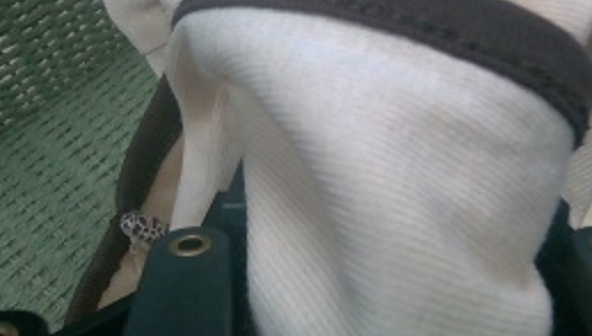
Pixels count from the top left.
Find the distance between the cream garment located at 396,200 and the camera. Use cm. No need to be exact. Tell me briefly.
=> Depth: 6 centimetres.
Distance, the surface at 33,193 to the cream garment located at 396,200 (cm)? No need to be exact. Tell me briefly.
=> Estimated: 35 centimetres.
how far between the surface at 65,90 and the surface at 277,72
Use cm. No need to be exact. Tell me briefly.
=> 37 centimetres
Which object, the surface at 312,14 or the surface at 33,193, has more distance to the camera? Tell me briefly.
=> It would be the surface at 33,193.
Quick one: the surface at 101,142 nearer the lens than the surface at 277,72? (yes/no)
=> No
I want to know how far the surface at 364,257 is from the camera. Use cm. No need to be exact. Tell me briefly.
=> I'd estimate 6 centimetres.
